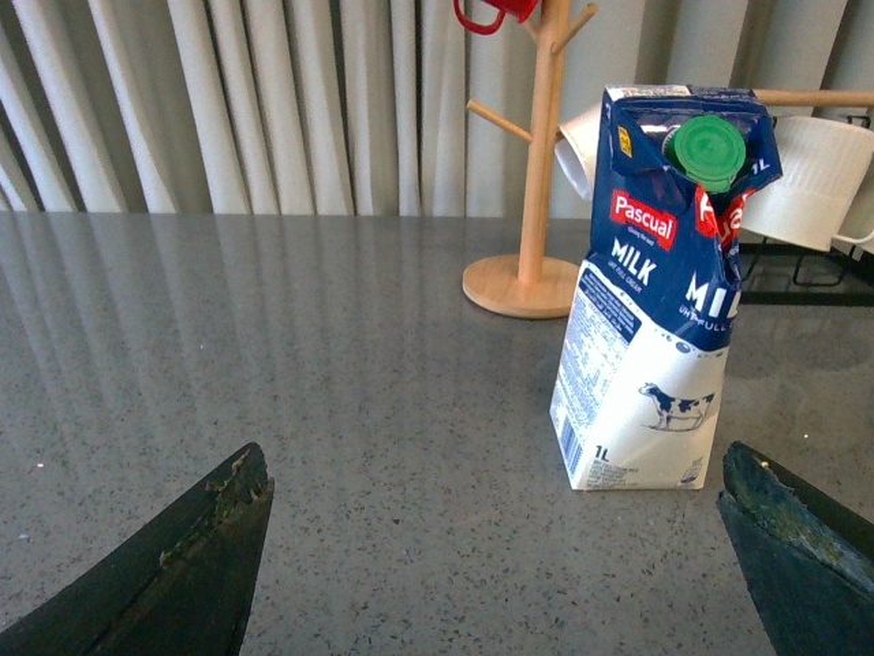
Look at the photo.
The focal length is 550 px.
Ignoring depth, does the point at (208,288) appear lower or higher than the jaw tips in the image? higher
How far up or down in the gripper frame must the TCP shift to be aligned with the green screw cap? 0.025 m up
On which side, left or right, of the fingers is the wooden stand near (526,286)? right
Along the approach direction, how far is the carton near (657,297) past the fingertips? 0.142 m
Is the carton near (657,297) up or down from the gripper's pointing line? down
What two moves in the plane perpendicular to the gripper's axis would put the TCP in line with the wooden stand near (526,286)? 0.075 m to the right / 0.144 m down
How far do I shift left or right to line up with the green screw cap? 0.103 m to the right
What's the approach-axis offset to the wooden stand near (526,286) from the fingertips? 0.384 m
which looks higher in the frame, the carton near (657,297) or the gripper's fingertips the carton near (657,297)
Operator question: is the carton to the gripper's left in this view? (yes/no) no
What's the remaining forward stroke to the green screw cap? 0.154 m
